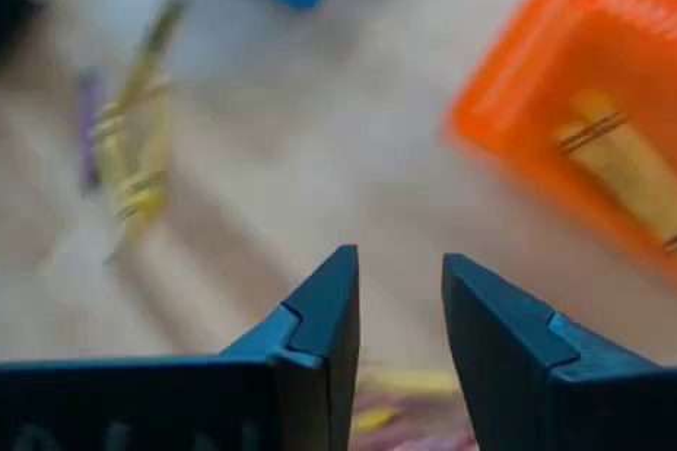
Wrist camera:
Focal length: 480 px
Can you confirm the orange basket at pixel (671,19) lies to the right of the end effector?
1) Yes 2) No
1)
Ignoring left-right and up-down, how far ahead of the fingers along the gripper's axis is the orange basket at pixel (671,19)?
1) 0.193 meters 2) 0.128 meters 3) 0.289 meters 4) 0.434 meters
2)
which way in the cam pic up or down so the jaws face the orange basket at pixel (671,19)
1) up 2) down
1)
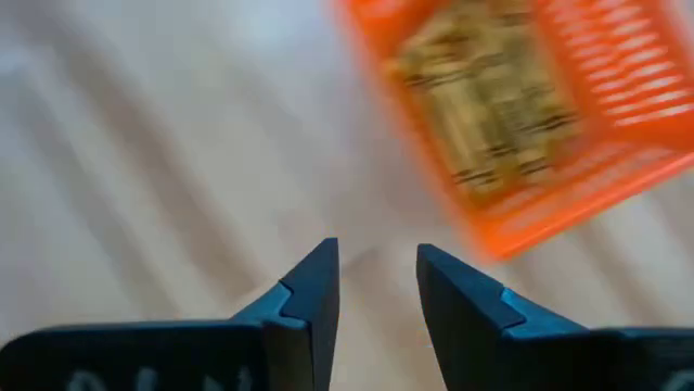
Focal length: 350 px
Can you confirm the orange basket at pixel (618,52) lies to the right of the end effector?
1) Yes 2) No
1)
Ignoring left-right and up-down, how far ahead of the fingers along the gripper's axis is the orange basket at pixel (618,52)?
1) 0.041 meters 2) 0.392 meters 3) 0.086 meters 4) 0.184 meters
3)
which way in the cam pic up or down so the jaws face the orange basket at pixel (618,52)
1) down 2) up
2)
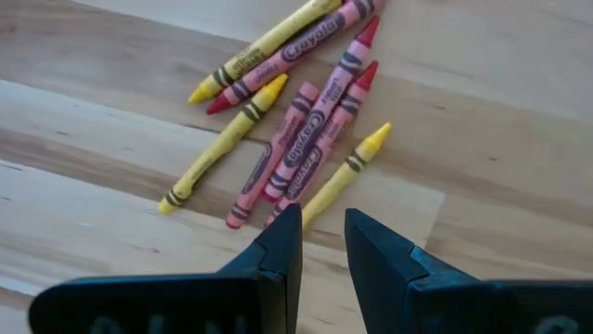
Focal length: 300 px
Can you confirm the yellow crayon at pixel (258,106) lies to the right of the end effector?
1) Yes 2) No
2)
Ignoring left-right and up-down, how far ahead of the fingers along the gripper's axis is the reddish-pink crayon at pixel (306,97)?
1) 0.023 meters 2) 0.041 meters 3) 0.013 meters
2)
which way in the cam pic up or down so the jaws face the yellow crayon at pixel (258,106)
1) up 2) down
1)
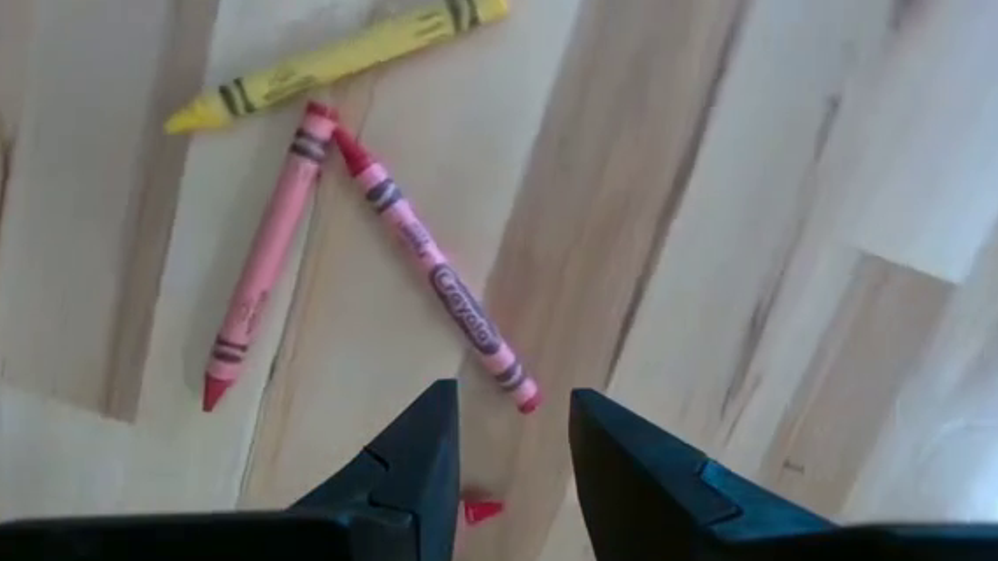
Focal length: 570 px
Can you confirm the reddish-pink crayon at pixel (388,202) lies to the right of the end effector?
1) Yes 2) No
2)
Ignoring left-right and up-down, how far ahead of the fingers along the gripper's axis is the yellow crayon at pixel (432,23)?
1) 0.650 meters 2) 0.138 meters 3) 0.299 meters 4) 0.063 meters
4)
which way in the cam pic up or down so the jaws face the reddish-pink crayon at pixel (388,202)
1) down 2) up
2)
